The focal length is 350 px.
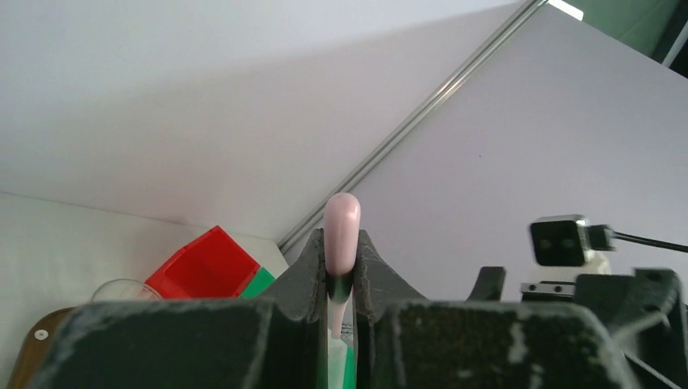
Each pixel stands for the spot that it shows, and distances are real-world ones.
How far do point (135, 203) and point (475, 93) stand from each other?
0.80m

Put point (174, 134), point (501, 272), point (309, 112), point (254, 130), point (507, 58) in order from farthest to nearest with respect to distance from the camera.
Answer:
point (507, 58) > point (309, 112) > point (254, 130) > point (174, 134) > point (501, 272)

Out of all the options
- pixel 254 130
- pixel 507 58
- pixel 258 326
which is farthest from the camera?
pixel 507 58

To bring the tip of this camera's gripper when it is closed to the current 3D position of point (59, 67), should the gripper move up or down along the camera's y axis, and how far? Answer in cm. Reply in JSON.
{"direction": "up", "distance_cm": 17.2}

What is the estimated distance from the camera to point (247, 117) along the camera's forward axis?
0.63 metres

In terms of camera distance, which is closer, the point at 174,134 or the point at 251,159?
the point at 174,134

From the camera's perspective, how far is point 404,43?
70.9 cm

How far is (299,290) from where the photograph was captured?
0.274ft

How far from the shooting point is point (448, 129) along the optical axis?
2.910 feet

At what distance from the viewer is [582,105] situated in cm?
75.8

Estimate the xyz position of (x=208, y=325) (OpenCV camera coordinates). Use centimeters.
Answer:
(-1.3, 1.2, 3.3)

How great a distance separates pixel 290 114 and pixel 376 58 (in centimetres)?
20.5

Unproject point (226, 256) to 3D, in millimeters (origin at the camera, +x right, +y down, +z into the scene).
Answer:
(-234, 120, 685)

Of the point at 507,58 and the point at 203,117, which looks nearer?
the point at 203,117

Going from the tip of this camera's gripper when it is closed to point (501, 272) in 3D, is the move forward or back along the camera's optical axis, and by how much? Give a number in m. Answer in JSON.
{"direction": "forward", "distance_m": 0.152}

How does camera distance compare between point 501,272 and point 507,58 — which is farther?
point 507,58

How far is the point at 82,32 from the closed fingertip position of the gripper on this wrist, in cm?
44.8

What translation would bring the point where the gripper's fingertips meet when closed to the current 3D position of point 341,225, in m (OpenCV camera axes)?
(0.000, -0.010, -0.055)

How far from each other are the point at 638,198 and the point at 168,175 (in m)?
0.90

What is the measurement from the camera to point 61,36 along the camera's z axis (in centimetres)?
39.5

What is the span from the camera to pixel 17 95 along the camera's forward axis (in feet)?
1.35

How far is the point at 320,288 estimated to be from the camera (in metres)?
0.09

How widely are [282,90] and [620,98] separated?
70.0 cm

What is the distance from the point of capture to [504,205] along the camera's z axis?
2.589 ft

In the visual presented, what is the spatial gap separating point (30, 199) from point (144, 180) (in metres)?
0.15

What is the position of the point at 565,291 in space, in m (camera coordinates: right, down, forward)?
(0.176, 0.077, 0.278)

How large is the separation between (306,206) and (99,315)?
928 millimetres
